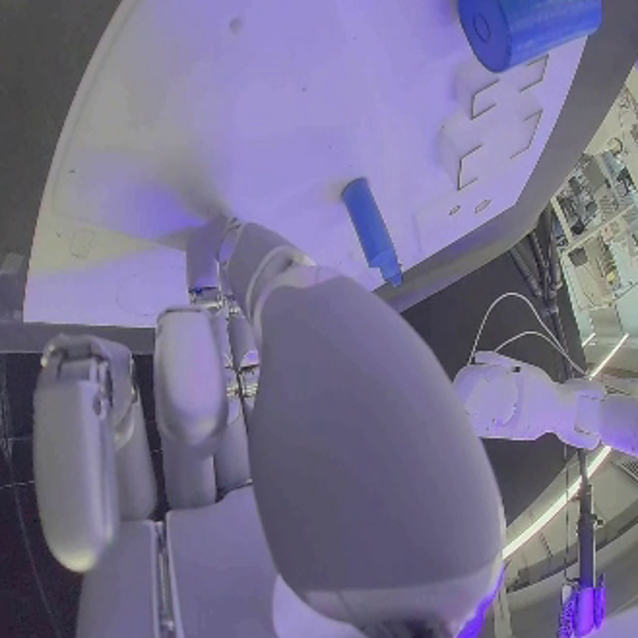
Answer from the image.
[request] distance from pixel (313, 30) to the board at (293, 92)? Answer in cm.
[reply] Somewhere around 2.3 centimeters.
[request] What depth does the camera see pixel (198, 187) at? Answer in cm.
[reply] Depth: 11.4 centimeters.
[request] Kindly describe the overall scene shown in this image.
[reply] A mechanical hand with jointed fingers occupies the foreground, positioned over the edge of a pale surface on which objects rest. To the right, another piece of robotic equipment is visible, with shelving and bright strips of light in the background.
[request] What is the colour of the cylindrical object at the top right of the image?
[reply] The cylindrical object at the top right is blue.
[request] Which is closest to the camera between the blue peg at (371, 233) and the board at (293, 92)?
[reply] It looks like the board is nearer.
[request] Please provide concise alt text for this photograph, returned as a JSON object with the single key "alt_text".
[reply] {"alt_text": "A robotic hand reaches toward a pale work surface holding cylindrical objects and recessed shapes."}
